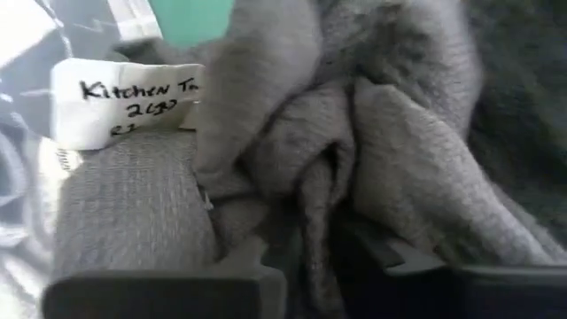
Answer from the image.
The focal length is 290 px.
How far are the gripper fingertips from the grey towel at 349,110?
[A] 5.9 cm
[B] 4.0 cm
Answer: B
